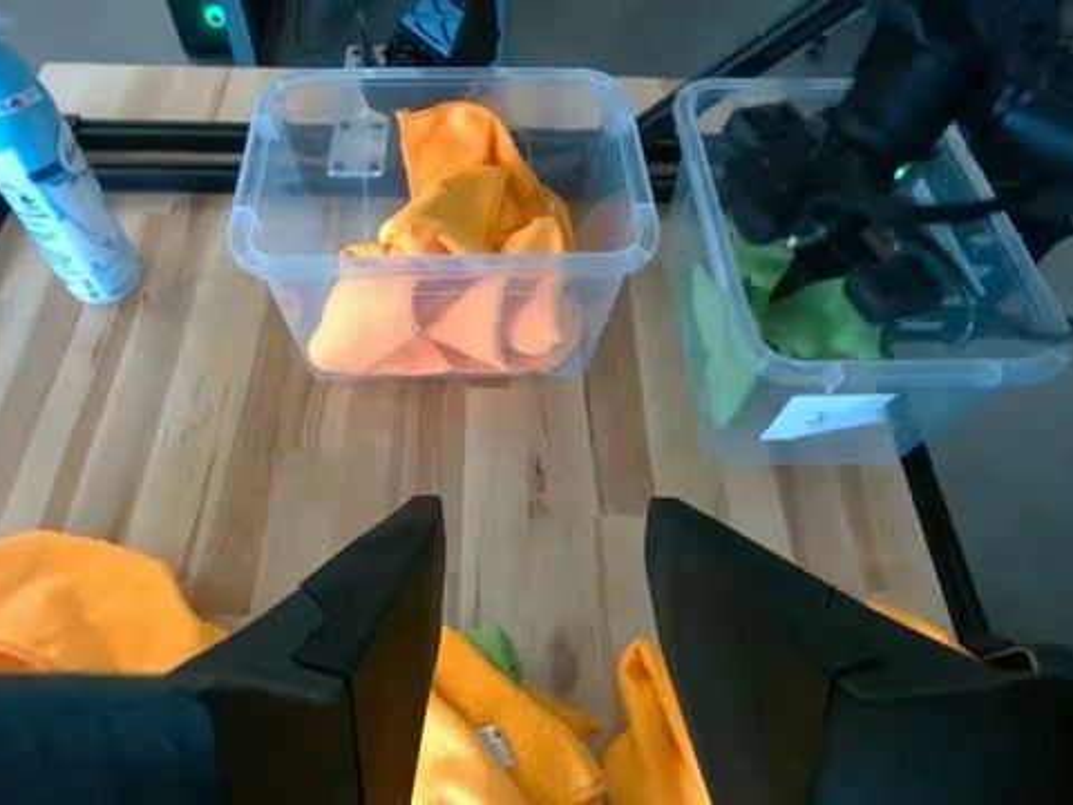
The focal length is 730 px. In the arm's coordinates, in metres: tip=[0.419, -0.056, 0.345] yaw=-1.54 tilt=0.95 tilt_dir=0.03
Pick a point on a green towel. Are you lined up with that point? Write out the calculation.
Green towel: at (808, 314)
Where the gripper would land, going straight down: (509, 800)
Error right in the image ≈ 0.187 m
Error up in the image ≈ 0.257 m
Image right, in the arm's axes = (cos(yaw), sin(yaw)) = (cos(-1.54), sin(-1.54)) = (0.031, -1.000)
Image up, in the arm's axes = (-sin(yaw), cos(yaw)) = (1.000, 0.031)
Move = error right * image right + error up * image up = 0.187 * (0.031, -1.000) + 0.257 * (1.000, 0.031) = (0.263, -0.179) m
Goal = tip + move = (0.419, -0.056) + (0.263, -0.179) = (0.682, -0.235) m
Length of the move = sqrt(0.263^2 + (-0.179)^2) = 0.318 m
Lined up (within 0.02 m)? 0.318 >= 0.02, so no
